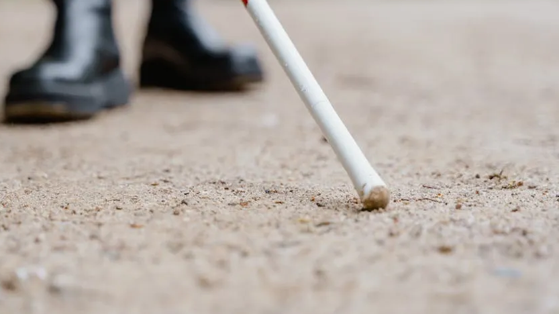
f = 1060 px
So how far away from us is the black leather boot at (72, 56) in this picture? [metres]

I'd say 1.307 m.

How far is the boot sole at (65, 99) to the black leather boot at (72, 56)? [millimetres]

Somewhere around 66 mm.

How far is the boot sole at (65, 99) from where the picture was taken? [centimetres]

126.9 cm, roughly.

